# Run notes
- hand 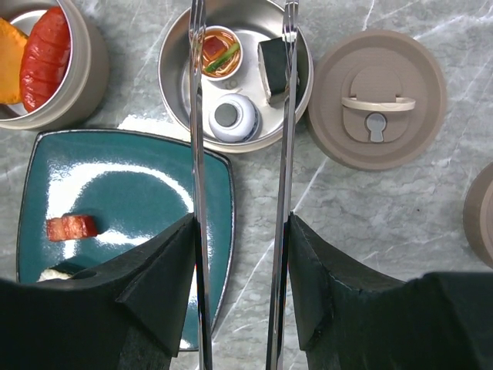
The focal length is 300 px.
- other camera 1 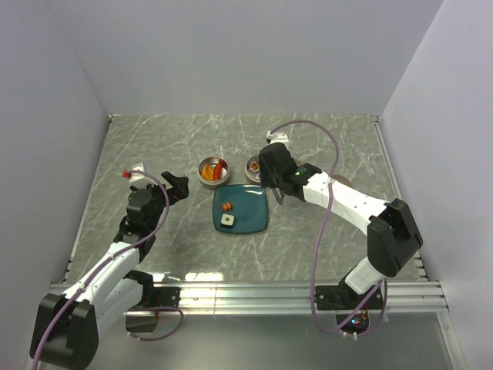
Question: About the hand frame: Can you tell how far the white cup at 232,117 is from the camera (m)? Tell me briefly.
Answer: Close to 0.232 m.

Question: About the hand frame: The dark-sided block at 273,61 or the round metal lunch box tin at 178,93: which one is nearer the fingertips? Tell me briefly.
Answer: The dark-sided block is closer.

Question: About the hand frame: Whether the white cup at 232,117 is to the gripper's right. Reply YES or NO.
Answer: NO

